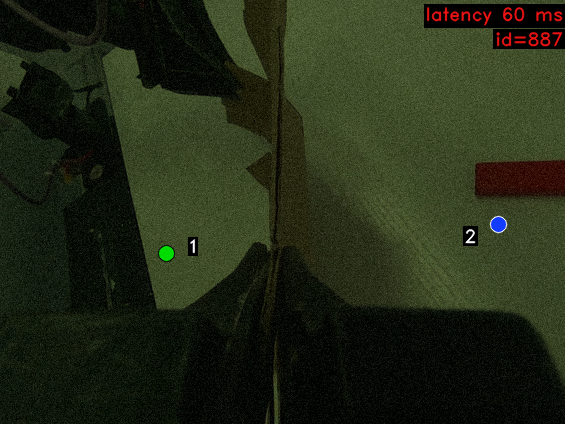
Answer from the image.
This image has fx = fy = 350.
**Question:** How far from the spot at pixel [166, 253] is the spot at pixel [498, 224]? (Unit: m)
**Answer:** 0.375 m.

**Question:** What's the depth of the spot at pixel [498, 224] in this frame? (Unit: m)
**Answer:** 0.303 m.

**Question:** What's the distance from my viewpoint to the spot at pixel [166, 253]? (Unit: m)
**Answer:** 0.452 m.

